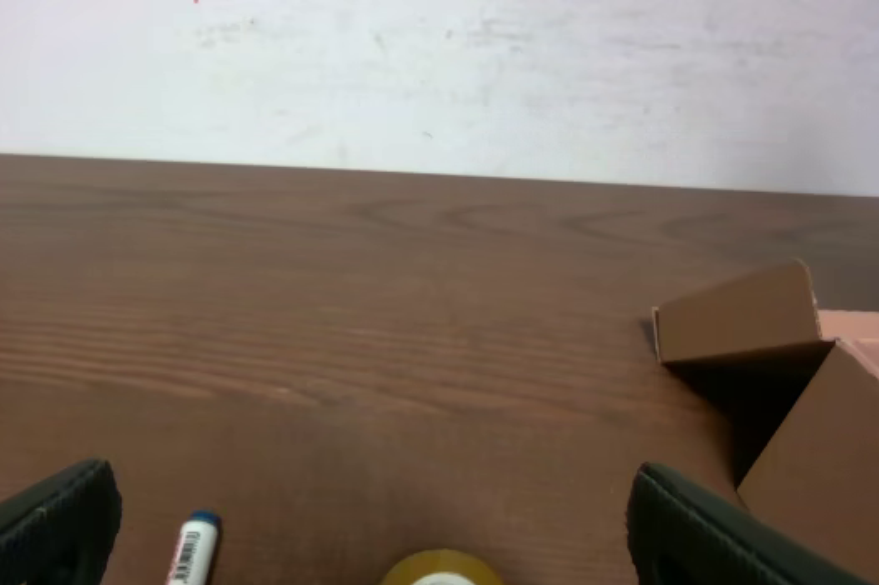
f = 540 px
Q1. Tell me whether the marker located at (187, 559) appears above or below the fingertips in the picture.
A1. below

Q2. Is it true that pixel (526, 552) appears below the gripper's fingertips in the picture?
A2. yes

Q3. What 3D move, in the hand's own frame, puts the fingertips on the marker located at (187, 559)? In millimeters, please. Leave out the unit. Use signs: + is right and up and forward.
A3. [-72, -120, 81]

